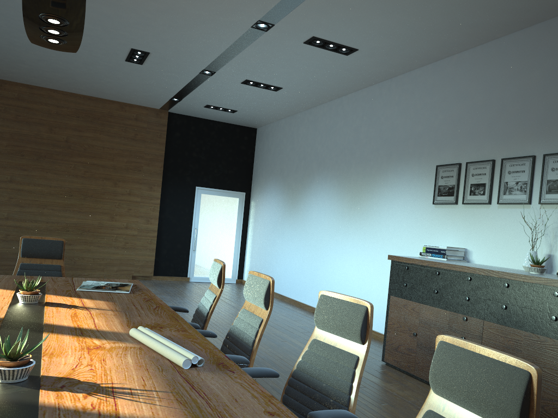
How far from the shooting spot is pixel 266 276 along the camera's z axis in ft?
9.87

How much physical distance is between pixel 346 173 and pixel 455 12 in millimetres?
3343

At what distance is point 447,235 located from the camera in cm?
573

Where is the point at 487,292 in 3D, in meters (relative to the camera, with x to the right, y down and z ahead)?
(1.84, 0.54, 4.25)

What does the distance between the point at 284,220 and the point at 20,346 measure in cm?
809

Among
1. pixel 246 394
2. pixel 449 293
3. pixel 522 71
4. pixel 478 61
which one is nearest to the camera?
pixel 246 394

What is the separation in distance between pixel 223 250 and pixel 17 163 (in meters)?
4.57

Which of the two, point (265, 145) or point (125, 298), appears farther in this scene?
point (265, 145)

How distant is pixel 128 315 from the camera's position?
2.99 meters

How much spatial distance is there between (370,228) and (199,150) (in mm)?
5239

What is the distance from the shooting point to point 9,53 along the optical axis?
7474mm

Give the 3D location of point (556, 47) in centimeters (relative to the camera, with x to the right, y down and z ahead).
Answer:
(267, -177, 465)

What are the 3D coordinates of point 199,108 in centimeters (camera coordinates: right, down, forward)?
(-165, -254, 998)

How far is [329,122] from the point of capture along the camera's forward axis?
844 centimetres

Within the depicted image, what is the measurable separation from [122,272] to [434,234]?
681 cm

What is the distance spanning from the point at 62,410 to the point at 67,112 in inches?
367

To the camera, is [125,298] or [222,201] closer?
[125,298]

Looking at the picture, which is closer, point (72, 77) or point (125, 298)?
point (125, 298)

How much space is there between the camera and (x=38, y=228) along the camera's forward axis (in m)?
9.49

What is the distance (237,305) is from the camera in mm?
8386

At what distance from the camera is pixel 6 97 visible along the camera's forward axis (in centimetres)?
916

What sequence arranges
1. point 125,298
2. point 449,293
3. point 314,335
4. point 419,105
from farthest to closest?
point 419,105, point 449,293, point 125,298, point 314,335

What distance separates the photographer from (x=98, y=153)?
990cm
